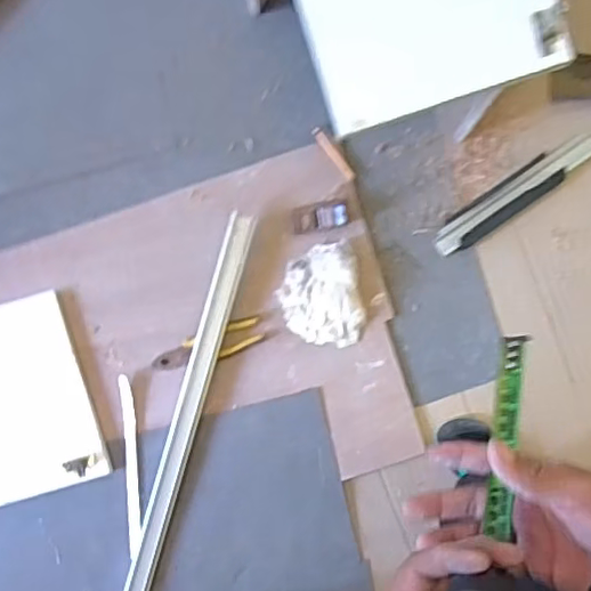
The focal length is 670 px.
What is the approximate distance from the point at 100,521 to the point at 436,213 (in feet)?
2.724

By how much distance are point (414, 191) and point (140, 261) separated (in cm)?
50.8

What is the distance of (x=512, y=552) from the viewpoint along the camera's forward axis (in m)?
0.383

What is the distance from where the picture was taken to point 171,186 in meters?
1.255

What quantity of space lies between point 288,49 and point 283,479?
2.479ft

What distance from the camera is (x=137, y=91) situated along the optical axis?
1.265 meters

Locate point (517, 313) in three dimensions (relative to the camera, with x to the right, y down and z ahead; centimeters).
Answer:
(40.4, 4.0, 122.5)

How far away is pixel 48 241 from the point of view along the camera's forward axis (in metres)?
1.238

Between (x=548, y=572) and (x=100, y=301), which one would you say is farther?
(x=100, y=301)

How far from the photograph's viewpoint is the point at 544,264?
48.79 inches

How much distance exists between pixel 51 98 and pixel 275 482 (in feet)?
2.573

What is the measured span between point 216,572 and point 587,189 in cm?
96.9

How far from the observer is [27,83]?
1256 mm

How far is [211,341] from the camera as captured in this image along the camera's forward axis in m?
1.199

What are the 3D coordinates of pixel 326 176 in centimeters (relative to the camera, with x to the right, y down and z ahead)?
(5.6, -19.9, 124.4)

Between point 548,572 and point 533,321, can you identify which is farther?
point 533,321

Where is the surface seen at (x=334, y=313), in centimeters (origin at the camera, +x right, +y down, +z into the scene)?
(7.1, 4.0, 120.6)

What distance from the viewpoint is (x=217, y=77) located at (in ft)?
4.126

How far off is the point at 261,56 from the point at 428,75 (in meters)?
0.352

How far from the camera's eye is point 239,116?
1261mm
